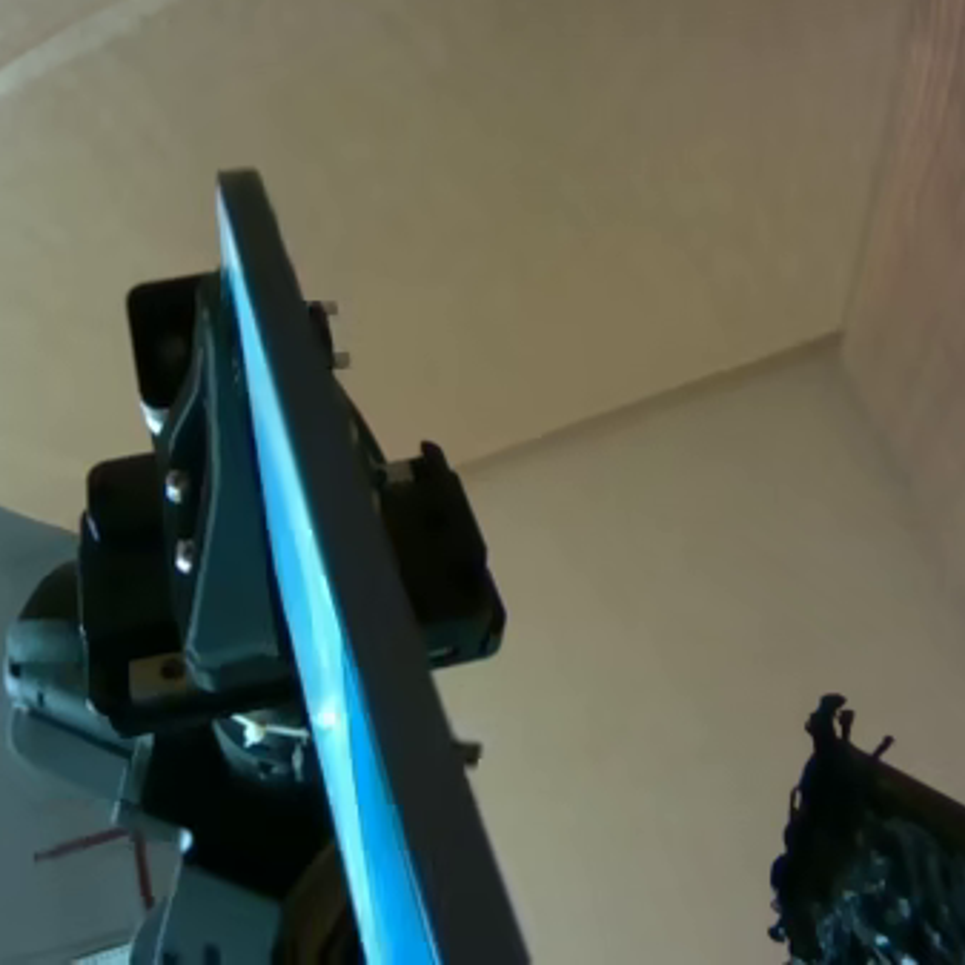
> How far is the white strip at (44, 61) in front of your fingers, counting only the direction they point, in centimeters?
Roughly 38.2 centimeters.
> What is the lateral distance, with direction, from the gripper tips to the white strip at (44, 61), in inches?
Estimate: 5.6 inches left.
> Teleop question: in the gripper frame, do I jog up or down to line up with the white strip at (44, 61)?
It's up.
